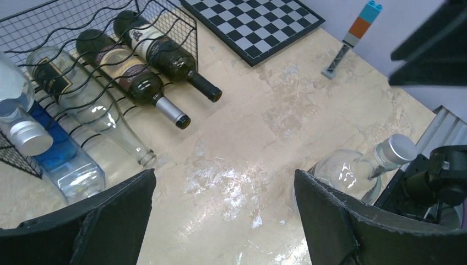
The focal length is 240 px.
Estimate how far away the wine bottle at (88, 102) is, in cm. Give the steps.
Real size ≈ 29.8 cm
Edges: (36, 50), (150, 164)
Size in the image = √((150 − 36)² + (164 − 50)²) = 161 px
Depth = focal length × real size ÷ size in the image = 240 × 29.8 ÷ 161 = 44.4 cm
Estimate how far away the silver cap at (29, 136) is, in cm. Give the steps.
Real size ≈ 4.3 cm
Edges: (17, 123), (42, 152)
Size in the image = √((42 − 17)² + (152 − 123)²) = 38 px
Depth = focal length × real size ÷ size in the image = 240 × 4.3 ÷ 38 = 27.2 cm
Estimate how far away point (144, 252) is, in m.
0.382
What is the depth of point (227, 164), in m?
0.474
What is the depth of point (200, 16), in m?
0.645
